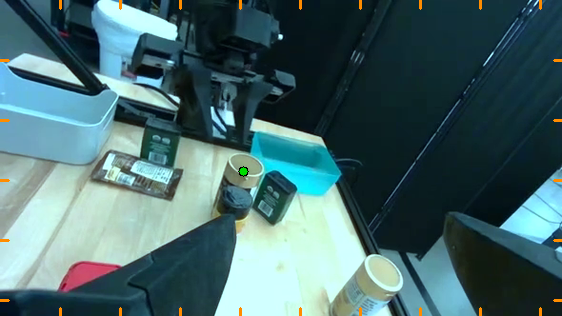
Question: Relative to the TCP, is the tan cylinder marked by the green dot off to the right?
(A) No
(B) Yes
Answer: A

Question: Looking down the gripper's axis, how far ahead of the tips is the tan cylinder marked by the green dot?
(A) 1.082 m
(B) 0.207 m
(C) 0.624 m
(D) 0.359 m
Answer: D

